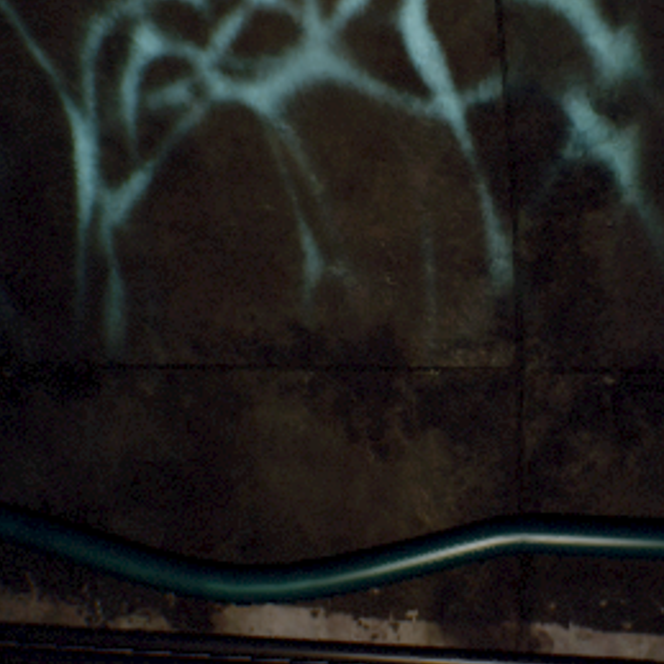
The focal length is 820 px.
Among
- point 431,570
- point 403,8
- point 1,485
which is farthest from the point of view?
point 1,485

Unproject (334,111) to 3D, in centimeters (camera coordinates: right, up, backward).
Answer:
(2, 76, -285)

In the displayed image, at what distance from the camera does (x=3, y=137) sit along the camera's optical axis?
3.32 metres

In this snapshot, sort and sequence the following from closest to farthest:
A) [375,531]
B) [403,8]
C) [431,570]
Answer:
[403,8], [431,570], [375,531]

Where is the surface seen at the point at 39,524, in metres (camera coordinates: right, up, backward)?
(-1.13, -0.77, -3.63)

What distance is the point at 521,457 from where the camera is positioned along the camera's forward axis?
307cm

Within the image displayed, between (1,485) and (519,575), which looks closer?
(519,575)

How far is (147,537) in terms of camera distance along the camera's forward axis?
11.8 ft

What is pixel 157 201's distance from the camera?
327 centimetres

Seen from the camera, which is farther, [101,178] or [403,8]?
[101,178]

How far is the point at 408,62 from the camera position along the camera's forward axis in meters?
2.66

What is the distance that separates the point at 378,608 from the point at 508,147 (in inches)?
72.6

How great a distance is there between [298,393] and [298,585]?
0.72 metres

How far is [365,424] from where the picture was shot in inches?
129

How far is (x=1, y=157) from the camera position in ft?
11.1

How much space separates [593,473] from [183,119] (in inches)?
77.5

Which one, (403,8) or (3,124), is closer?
(403,8)

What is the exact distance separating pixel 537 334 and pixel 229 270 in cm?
121

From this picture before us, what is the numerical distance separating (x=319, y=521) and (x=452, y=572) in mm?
567

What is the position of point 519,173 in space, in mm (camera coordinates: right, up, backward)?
(656, 554, -2767)

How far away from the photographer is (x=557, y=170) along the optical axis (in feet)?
8.91

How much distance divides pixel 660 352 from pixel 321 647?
1716 mm

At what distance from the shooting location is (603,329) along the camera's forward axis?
289 cm
